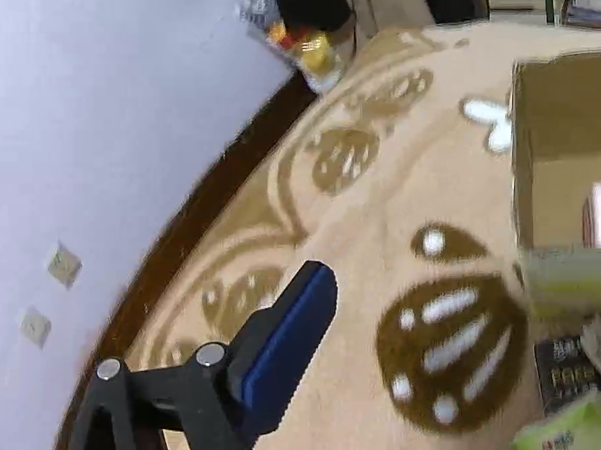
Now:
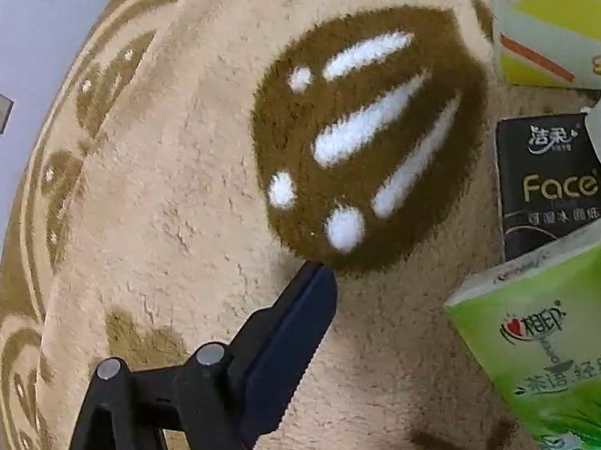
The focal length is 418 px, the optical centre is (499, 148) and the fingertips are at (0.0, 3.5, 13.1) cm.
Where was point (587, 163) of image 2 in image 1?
[587, 361]
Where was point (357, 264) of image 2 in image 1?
[454, 429]
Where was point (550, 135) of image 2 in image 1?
[565, 347]
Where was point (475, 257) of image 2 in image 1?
[527, 417]
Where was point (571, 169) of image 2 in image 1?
[578, 364]
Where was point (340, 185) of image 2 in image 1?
[440, 384]
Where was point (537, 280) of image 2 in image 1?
[560, 422]
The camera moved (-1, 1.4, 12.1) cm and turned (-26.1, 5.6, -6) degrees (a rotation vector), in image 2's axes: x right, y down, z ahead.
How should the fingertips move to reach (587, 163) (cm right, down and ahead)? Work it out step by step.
In image 1: (587, 361)
Lens distortion: too large to triangulate
Depth ≈ 14.6 cm
Right of the camera = (x - centre x) × depth / focal length = (587 - 499) × 14.6 / 418 = 3.1 cm
Down from the camera = (y - centre y) × depth / focal length = (163 - 148) × 14.6 / 418 = 0.5 cm
From the fingertips = (right, down, depth) - fingertips = (3.1, 0.5, 14.6) - (0.0, 3.5, 13.1) = (3.1, -3.0, 1.5) cm
Between the fingers? no
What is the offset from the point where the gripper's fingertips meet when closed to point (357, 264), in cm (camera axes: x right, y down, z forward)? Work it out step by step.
In image 1: (454, 429)
Lens distortion: too large to triangulate
Depth ≈ 15.7 cm
Right of the camera ≈ -5.7 cm
Down from the camera ≈ 4.7 cm
From the fingertips = (right, down, depth) - fingertips = (-5.7, 4.7, 15.7) - (0.0, 3.5, 13.1) = (-5.7, 1.2, 2.6) cm
Between the fingers? no
